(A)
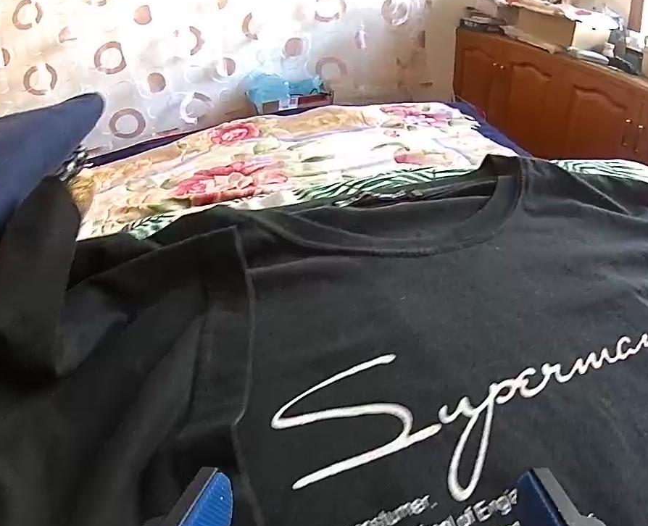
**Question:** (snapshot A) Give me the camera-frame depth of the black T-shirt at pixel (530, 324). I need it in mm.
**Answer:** 189 millimetres

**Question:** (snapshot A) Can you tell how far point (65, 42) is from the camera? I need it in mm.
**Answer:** 1447 millimetres

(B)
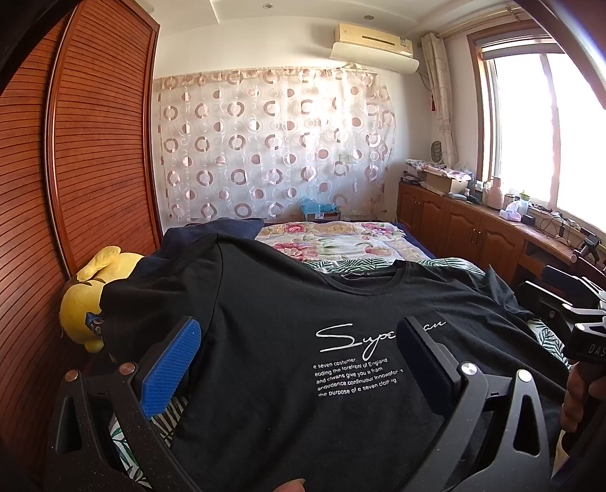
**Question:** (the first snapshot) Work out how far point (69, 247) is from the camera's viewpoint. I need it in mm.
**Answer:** 164 millimetres

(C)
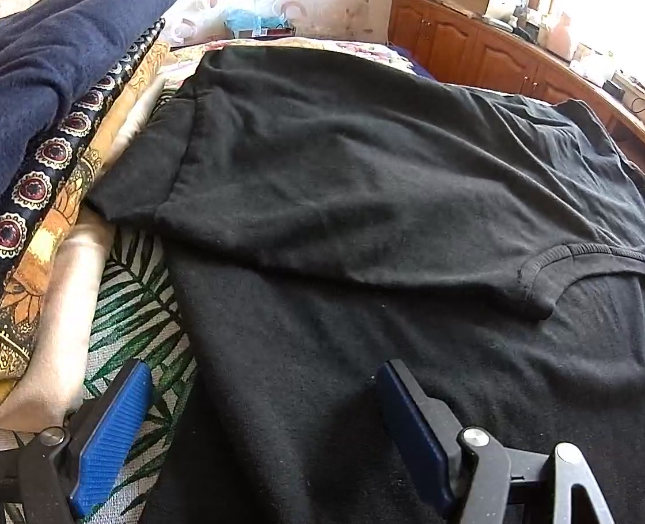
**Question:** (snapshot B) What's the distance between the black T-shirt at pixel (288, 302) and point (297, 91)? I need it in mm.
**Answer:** 2006 millimetres

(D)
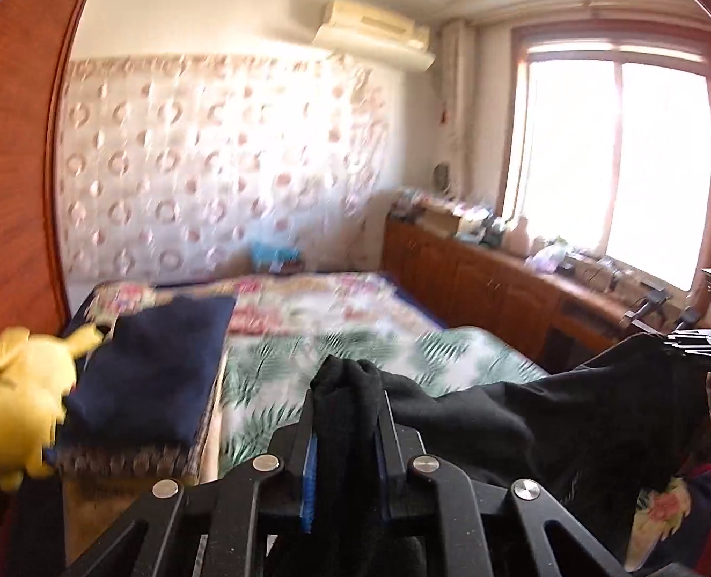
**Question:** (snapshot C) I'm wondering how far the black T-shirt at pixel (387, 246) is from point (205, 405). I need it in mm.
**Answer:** 94 millimetres

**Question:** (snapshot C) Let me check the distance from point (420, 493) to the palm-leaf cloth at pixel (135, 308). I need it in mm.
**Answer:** 115 millimetres

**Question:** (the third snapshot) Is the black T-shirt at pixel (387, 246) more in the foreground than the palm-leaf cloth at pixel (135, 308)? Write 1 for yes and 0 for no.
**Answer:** 0

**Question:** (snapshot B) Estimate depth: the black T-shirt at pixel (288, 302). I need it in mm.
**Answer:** 311 millimetres

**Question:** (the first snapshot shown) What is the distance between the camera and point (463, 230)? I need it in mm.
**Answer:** 251 millimetres

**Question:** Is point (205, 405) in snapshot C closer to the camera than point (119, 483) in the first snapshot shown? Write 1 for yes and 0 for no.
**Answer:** 1

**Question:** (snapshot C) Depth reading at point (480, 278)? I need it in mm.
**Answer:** 142 millimetres

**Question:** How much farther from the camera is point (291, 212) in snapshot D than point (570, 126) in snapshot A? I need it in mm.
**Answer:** 695 millimetres

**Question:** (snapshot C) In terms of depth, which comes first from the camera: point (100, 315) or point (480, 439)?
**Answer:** point (480, 439)

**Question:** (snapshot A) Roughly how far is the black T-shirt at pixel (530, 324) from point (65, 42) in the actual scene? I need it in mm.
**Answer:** 1970 millimetres

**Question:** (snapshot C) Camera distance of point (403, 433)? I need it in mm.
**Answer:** 88 millimetres

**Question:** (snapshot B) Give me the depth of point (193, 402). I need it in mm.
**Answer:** 177 millimetres

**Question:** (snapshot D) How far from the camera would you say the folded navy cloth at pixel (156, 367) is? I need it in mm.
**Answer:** 293 millimetres

